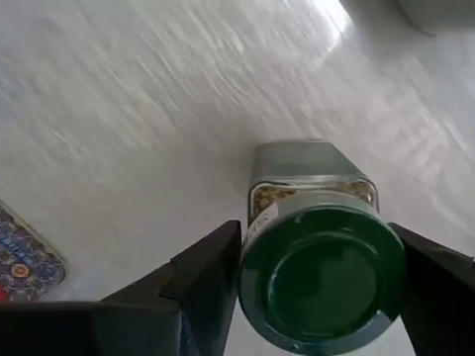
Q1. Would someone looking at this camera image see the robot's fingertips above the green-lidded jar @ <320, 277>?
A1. yes

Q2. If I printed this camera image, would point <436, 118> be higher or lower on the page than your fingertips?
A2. higher

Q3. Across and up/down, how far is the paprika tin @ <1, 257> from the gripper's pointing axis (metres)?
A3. 0.156 m to the left, 0.041 m down

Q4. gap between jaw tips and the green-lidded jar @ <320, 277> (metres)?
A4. 0.031 m

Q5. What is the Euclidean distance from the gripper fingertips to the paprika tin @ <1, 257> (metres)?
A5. 0.168 m

